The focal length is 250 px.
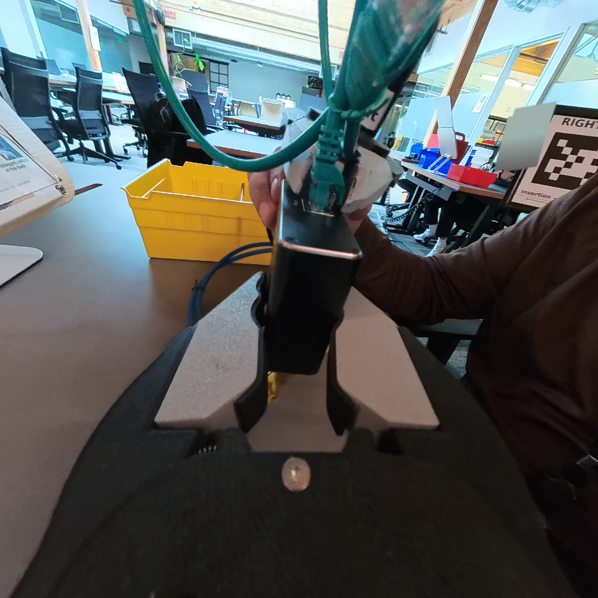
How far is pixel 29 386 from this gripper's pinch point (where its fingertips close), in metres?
0.237

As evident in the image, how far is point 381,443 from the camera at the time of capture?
66mm

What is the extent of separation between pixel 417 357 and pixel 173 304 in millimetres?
295

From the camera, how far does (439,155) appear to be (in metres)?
2.508

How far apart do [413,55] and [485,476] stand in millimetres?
105

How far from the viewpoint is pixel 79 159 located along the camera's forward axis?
3.273 metres

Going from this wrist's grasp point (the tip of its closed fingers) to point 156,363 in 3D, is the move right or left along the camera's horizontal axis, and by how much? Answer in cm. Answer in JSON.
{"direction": "left", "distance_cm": 4.4}

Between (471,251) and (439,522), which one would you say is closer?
(439,522)

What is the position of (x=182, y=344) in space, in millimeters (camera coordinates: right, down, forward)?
(-40, 15, 85)

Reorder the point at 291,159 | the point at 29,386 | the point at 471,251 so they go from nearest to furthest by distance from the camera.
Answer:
the point at 291,159 < the point at 29,386 < the point at 471,251

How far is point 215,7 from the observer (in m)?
4.951

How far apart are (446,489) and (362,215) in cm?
21.4

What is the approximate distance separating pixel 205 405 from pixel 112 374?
8.34 inches

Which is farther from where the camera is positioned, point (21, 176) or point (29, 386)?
point (21, 176)

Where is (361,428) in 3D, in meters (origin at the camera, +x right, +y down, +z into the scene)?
(0.017, 0.035, 0.068)

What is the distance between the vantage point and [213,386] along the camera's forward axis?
0.071 meters

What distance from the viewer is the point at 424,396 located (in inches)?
2.72

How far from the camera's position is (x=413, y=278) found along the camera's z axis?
0.365 meters

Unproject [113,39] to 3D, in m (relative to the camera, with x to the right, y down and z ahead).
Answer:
(-3.680, -5.159, 4.986)

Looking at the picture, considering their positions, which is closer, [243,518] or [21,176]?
[243,518]

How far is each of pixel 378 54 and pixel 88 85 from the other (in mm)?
4182

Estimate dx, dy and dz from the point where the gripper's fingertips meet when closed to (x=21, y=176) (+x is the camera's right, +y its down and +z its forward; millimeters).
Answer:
(-304, -119, 123)

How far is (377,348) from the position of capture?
84 millimetres

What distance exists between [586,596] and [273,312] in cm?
39.7

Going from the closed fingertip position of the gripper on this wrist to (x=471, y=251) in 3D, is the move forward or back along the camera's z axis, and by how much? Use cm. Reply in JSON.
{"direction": "forward", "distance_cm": 21.5}

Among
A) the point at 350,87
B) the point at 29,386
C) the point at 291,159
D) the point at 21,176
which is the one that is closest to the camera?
the point at 350,87

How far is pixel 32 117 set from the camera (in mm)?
1964
